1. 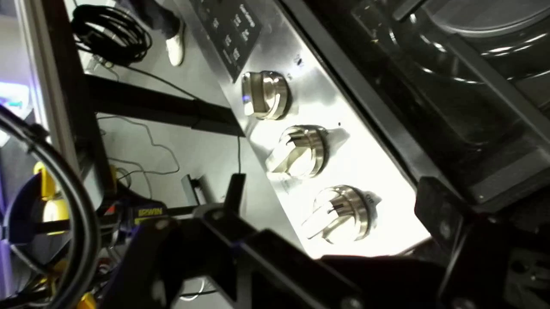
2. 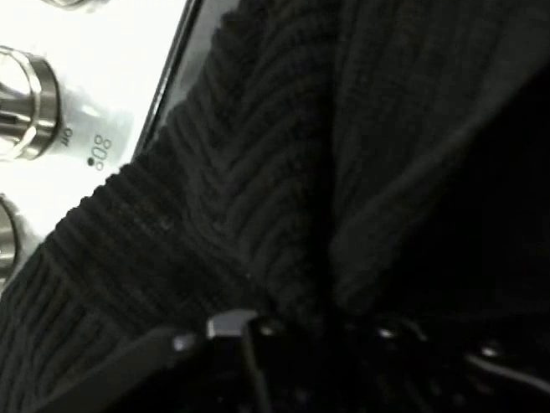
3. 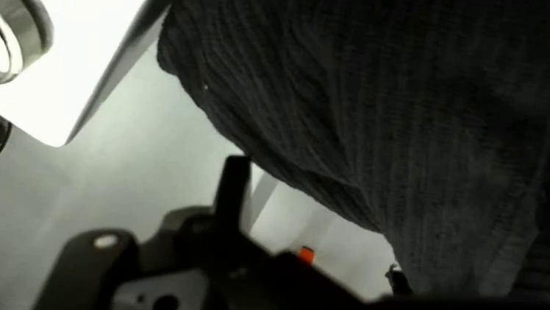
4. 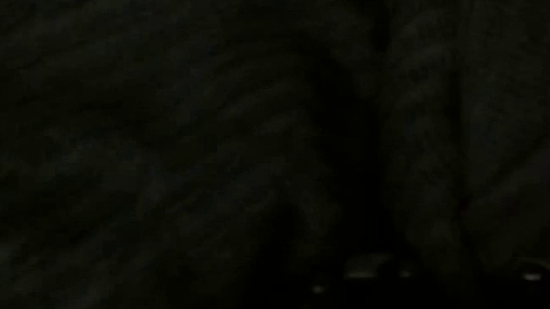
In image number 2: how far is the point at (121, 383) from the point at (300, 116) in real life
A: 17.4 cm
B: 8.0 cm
B

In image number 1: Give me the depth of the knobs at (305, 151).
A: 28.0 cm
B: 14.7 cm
A

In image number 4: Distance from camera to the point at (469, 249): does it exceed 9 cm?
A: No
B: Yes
B

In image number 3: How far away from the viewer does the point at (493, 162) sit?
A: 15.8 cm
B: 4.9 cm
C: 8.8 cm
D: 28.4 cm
A

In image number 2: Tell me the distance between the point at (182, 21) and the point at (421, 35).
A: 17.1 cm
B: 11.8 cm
B

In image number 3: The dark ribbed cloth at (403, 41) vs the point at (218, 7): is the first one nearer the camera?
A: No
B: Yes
B

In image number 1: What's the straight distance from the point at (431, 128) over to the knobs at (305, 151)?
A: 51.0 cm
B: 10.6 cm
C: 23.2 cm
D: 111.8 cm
B

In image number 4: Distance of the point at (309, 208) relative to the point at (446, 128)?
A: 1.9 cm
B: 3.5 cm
B

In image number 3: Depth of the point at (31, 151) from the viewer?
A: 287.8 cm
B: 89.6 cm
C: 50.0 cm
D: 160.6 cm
D

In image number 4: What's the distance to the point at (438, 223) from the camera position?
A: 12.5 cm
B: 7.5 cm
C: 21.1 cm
A

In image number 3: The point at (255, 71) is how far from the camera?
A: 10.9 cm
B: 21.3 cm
B

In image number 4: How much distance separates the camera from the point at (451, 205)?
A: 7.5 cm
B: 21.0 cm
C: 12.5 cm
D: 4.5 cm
C

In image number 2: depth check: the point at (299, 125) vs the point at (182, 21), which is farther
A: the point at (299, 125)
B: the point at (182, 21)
B

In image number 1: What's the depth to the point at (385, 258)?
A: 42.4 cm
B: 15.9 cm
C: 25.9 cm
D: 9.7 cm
D

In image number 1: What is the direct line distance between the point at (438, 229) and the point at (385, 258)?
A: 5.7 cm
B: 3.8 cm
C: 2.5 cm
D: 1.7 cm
A

